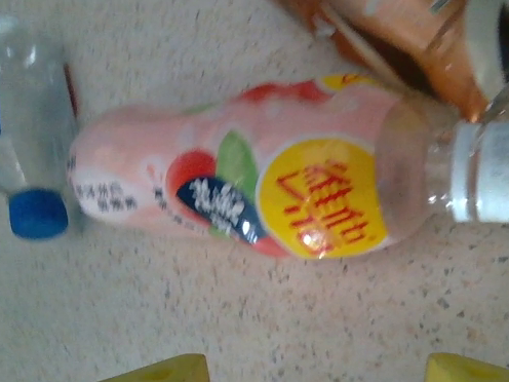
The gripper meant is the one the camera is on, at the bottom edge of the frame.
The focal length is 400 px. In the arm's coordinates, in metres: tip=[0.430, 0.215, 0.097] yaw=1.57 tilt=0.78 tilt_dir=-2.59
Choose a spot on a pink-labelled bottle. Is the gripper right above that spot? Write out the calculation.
Pink-labelled bottle: at (259, 172)
Spot straight below the gripper: (408, 342)
Error right in the picture: about -0.028 m
Error up in the picture: about 0.058 m
Picture right, in the arm's axes = (cos(yaw), sin(yaw)) = (cos(1.57), sin(1.57)) = (0.001, 1.000)
Picture up, in the arm's axes = (-sin(yaw), cos(yaw)) = (-1.000, 0.001)
Move = error right * picture right + error up * picture up = -0.028 * (0.001, 1.000) + 0.058 * (-1.000, 0.001) = (-0.058, -0.028) m
Target = tip + move = (0.430, 0.215) + (-0.058, -0.028) = (0.372, 0.187) m
Length of the move = sqrt((-0.058)^2 + (-0.028)^2) = 0.064 m
Lined up (within 0.02 m)? 0.064 >= 0.02, so no
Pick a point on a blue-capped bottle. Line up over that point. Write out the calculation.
Blue-capped bottle: at (22, 129)
Spot straight below the gripper: (408, 342)
Error right in the picture: about -0.221 m
Error up in the picture: about 0.122 m
Picture right, in the arm's axes = (cos(yaw), sin(yaw)) = (cos(1.57), sin(1.57)) = (0.001, 1.000)
Picture up, in the arm's axes = (-sin(yaw), cos(yaw)) = (-1.000, 0.001)
Move = error right * picture right + error up * picture up = -0.221 * (0.001, 1.000) + 0.122 * (-1.000, 0.001) = (-0.122, -0.221) m
Target = tip + move = (0.430, 0.215) + (-0.122, -0.221) = (0.308, -0.006) m
Length of the move = sqrt((-0.122)^2 + (-0.221)^2) = 0.252 m
Already lined up (within 0.02 m)? 0.252 >= 0.02, so no
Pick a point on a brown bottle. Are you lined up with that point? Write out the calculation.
Brown bottle: at (391, 17)
Spot straight below the gripper: (408, 342)
Error right in the picture: about 0.014 m, ignoring height (the point only appears left of the landing spot because of the viewpoint)
Error up in the picture: about 0.111 m
Picture right, in the arm's axes = (cos(yaw), sin(yaw)) = (cos(1.57), sin(1.57)) = (0.001, 1.000)
Picture up, in the arm's axes = (-sin(yaw), cos(yaw)) = (-1.000, 0.001)
Move = error right * picture right + error up * picture up = 0.014 * (0.001, 1.000) + 0.111 * (-1.000, 0.001) = (-0.111, 0.014) m
Target = tip + move = (0.430, 0.215) + (-0.111, 0.014) = (0.319, 0.229) m
Length of the move = sqrt((-0.111)^2 + 0.014^2) = 0.112 m
Lined up (within 0.02 m)? 0.112 >= 0.02, so no
